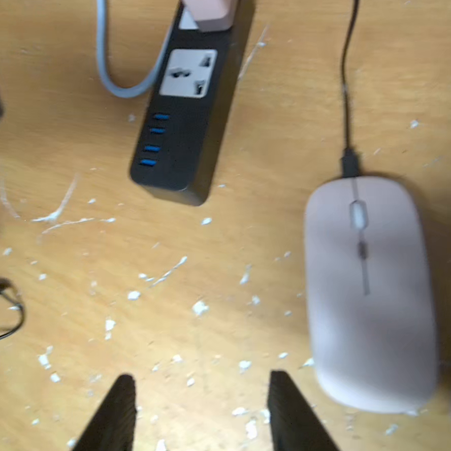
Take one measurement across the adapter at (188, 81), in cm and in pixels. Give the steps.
Physical size ≈ 5.1 cm
Edges: (162, 75), (233, 93)
Size in the image = sqrt((233 - 162)^2 + (93 - 75)^2) = 73 px
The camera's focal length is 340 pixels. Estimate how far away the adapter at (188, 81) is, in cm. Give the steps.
Distance = focal length * physical size / size in the image = 340 * 5.1 / 73 = 23.8 cm
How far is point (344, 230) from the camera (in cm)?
18.5
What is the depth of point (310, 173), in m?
0.216
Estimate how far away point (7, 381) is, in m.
0.255
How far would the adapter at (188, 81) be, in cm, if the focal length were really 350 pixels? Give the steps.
Distance = focal length * physical size / size in the image = 350 * 5.1 / 73 = 24.5 cm
